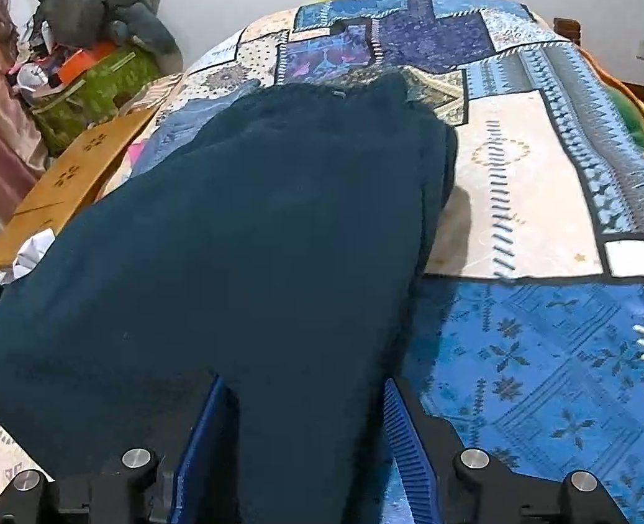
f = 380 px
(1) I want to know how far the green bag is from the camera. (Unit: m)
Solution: Approx. 1.327 metres
